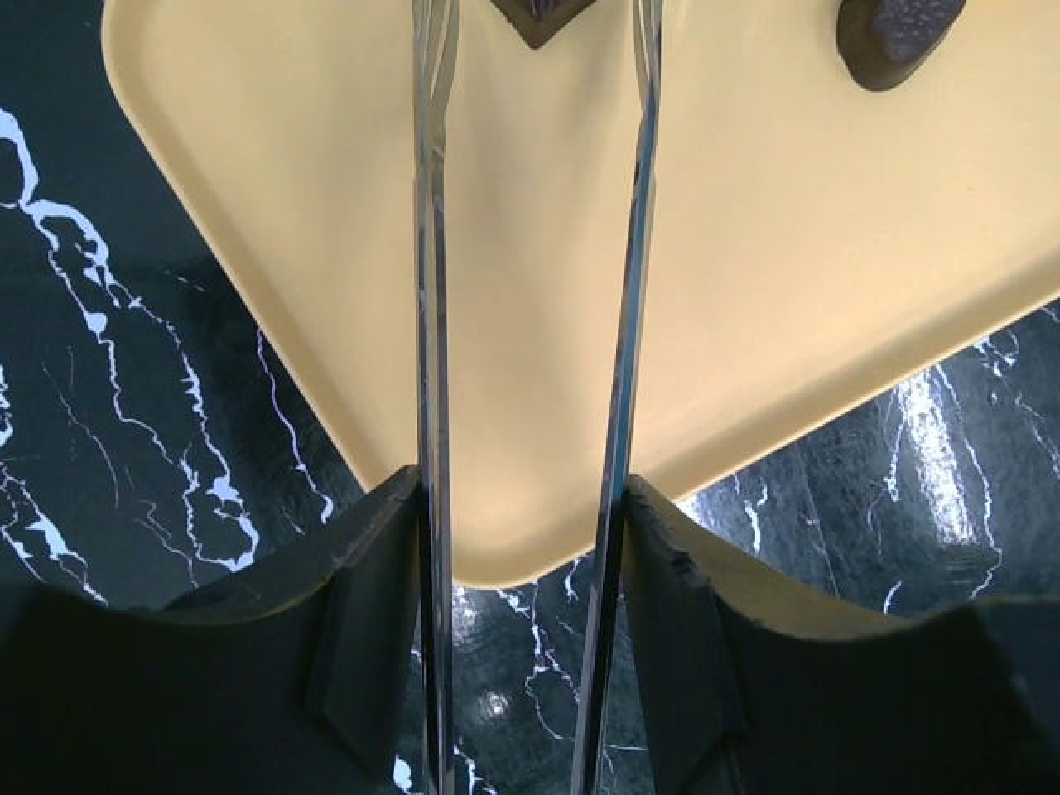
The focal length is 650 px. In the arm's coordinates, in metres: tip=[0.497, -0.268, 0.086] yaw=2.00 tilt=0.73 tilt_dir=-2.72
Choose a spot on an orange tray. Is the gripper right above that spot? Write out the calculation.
Orange tray: pixel (848, 232)
Where the gripper would land: (524, 434)
Error right in the picture ≈ 0.102 m
Error up in the picture ≈ 0.067 m
Picture right, in the arm's axes = (cos(yaw), sin(yaw)) = (cos(2.00), sin(2.00)) = (-0.416, 0.909)
Picture up, in the arm's axes = (-sin(yaw), cos(yaw)) = (-0.909, -0.416)
Move = error right · picture right + error up · picture up = 0.102 · (-0.416, 0.909) + 0.067 · (-0.909, -0.416) = (-0.103, 0.065) m
New position = tip + move = (0.497, -0.268) + (-0.103, 0.065) = (0.394, -0.203) m
Distance to move = √((-0.103)² + 0.065²) = 0.122 m
Lined up (within 0.02 m)? 0.122 ≥ 0.02, so no
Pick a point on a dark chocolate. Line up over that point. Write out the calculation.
Dark chocolate: pixel (885, 37)
Where the gripper would land: (524, 434)
Error right in the picture ≈ 0.102 m
Error up in the picture ≈ 0.120 m
Picture right, in the arm's axes = (cos(yaw), sin(yaw)) = (cos(2.00), sin(2.00)) = (-0.416, 0.909)
Picture up, in the arm's axes = (-sin(yaw), cos(yaw)) = (-0.909, -0.416)
Move = error right · picture right + error up · picture up = 0.102 · (-0.416, 0.909) + 0.120 · (-0.909, -0.416) = (-0.152, 0.043) m
New position = tip + move = (0.497, -0.268) + (-0.152, 0.043) = (0.345, -0.225) m
Distance to move = √((-0.152)² + 0.043²) = 0.158 m
Lined up before the move (within 0.02 m)? 0.158 ≥ 0.02, so no
